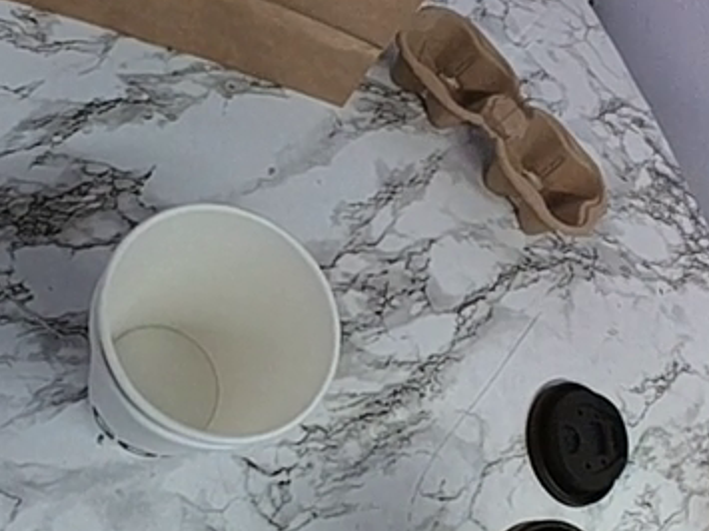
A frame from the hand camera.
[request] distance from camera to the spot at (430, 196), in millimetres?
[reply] Roughly 485 mm from the viewpoint.
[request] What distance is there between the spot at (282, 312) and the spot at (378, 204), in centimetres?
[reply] approx 19.9 cm
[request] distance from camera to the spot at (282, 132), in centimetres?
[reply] Depth: 44.3 cm.
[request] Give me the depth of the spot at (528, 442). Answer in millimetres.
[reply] Roughly 432 mm.
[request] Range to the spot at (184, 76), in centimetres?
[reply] 42.4 cm, roughly.
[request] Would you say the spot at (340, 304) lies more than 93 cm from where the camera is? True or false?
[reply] False.
